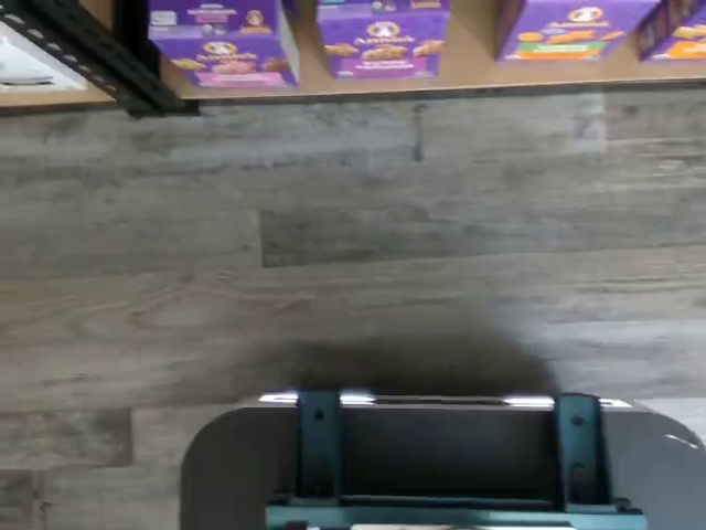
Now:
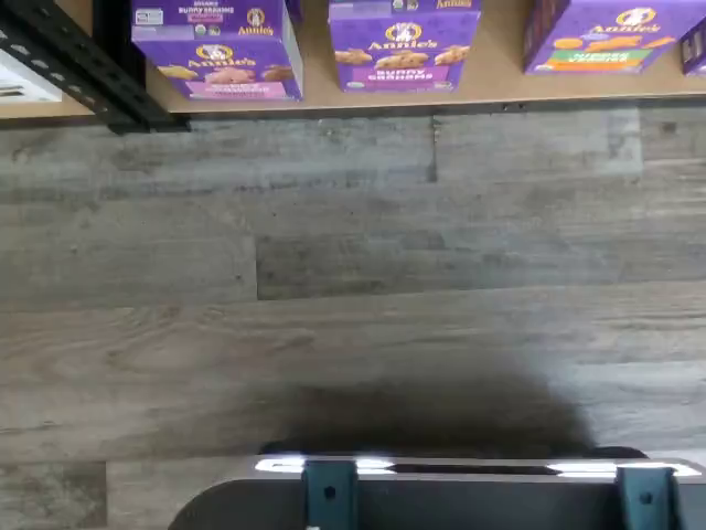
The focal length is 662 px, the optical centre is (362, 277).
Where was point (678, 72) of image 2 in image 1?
[636, 60]
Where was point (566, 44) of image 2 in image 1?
[530, 37]
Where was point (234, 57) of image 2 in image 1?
[237, 52]
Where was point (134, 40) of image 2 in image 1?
[150, 38]
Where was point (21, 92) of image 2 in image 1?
[51, 81]
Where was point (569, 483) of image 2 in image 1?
[515, 410]
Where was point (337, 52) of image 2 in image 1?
[327, 46]
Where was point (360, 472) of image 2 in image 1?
[343, 401]
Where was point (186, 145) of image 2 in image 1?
[197, 128]
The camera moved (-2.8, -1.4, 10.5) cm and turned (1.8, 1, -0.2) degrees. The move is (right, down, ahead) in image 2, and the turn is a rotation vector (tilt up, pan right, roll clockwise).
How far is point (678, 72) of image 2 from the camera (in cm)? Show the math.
In image 1: (636, 60)
Lens distortion: small
Without the rotation = (636, 60) rotated by (-1.8, -1, 0.2) degrees = (621, 85)
Shift in x = 621 − 678 = -57 px
Pixels from centre = 621 − 362 = 259 px
Depth = (focal length × move right − pixels from centre × move ahead) ÷ shift = (662 × (-2.8) − 259 × 10.5) ÷ (-57) = (-1853.6 − 2719.5) ÷ (-57) = -4573.1 ÷ (-57) = 80.2 cm
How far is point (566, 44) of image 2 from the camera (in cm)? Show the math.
In image 1: (530, 37)
Lens distortion: small
Without the rotation = (530, 37) rotated by (-1.8, -1, 0.2) degrees = (517, 62)
Shift in x = 517 − 566 = -49 px
Pixels from centre = 517 − 362 = 155 px
Depth = (focal length × move right − pixels from centre × move ahead) ÷ shift = (662 × (-2.8) − 155 × 10.5) ÷ (-49) = (-1853.6 − 1627.5) ÷ (-49) = -3481.1 ÷ (-49) = 71.0 cm
